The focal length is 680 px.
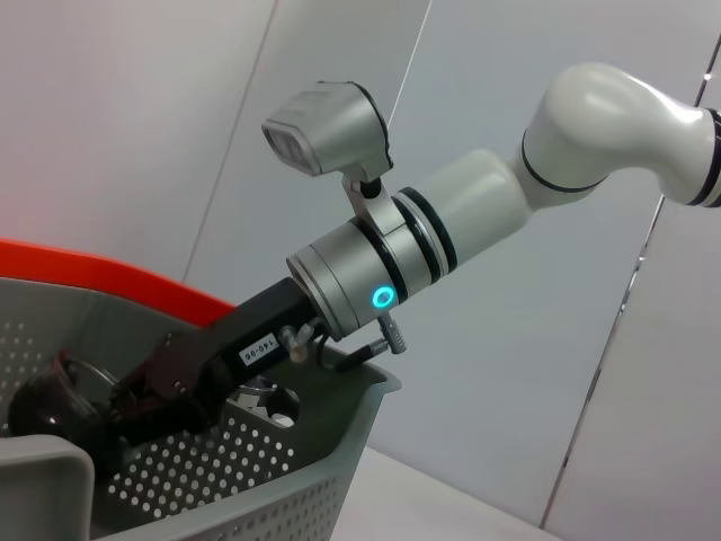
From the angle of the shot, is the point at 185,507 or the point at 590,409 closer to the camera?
the point at 185,507

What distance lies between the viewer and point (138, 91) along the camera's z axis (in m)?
0.529

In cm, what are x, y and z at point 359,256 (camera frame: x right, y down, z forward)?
(0.4, -1.1, 39.9)

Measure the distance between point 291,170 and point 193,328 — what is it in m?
0.323

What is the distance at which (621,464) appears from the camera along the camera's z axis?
33.72 inches

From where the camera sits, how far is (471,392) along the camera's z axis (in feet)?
3.033

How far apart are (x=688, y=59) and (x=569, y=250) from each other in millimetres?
268

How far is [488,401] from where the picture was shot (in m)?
0.916

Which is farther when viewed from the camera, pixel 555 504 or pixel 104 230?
pixel 555 504

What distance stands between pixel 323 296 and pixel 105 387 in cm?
19.9

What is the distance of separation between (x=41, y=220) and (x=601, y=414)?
68.5cm

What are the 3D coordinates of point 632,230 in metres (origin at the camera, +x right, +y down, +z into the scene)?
(0.347, -0.056, 0.861)

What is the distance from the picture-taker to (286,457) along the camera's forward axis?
0.457 meters

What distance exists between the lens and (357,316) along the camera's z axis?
1.319 feet

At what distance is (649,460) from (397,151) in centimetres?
51.4

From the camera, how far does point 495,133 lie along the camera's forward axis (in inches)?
36.17

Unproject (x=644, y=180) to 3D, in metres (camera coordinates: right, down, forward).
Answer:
(0.361, -0.117, 0.857)

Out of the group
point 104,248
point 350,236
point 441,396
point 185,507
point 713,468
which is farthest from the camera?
point 441,396

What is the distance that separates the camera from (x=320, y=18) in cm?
72.2

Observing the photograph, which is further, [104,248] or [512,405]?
[512,405]

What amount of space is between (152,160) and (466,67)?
0.519 metres

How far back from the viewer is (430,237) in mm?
404

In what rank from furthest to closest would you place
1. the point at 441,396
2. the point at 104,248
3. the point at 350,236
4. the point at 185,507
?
the point at 441,396, the point at 104,248, the point at 185,507, the point at 350,236
